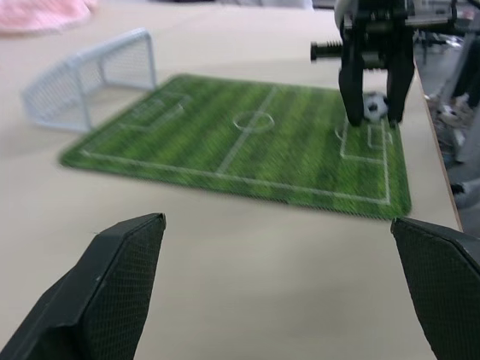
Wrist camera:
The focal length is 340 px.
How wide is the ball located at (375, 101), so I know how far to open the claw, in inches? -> about 0.7 in
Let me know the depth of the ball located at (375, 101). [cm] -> about 24.8 cm
